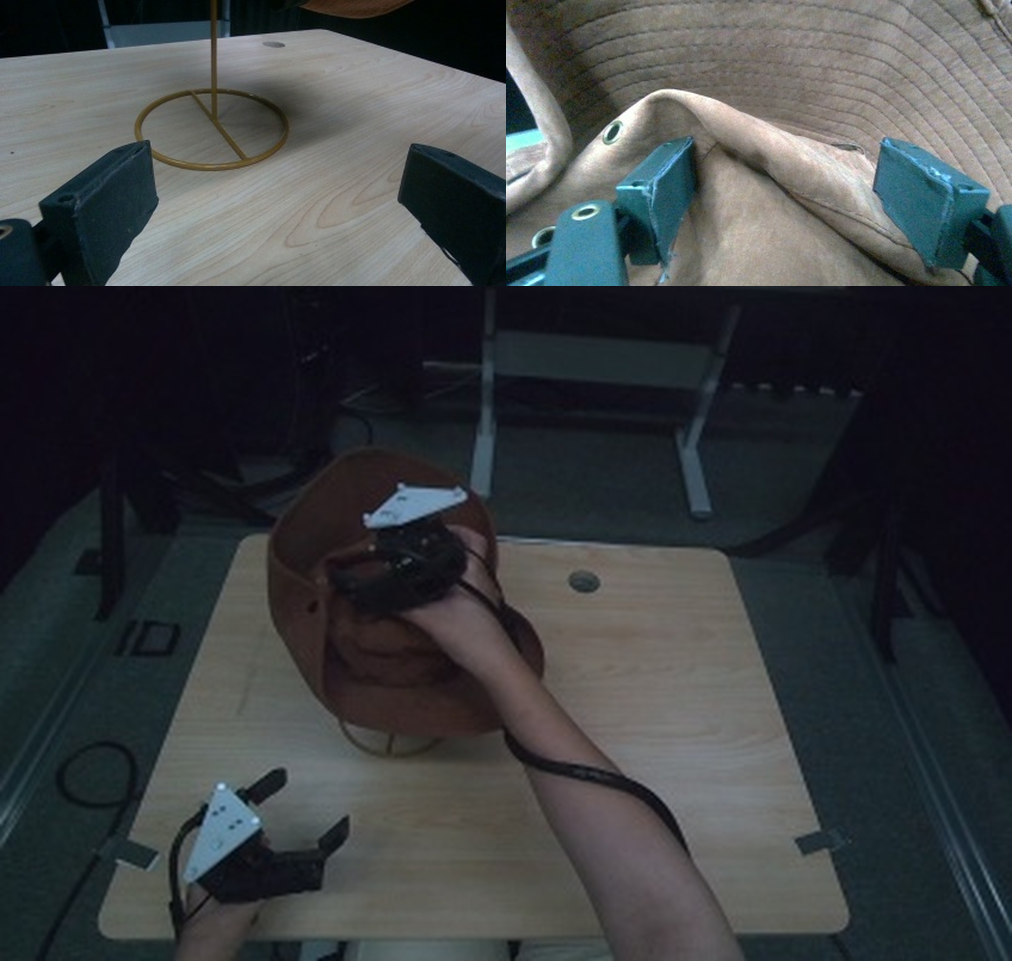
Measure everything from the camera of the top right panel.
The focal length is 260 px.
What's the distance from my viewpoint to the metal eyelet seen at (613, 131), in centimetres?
9.0 cm.
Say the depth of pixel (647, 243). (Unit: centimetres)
6.9 cm.
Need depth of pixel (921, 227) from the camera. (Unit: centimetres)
7.6 cm.
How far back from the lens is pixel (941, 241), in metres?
0.069 m.
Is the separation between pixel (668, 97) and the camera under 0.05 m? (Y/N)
N.
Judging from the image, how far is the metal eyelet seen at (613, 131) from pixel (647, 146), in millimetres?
12 mm.
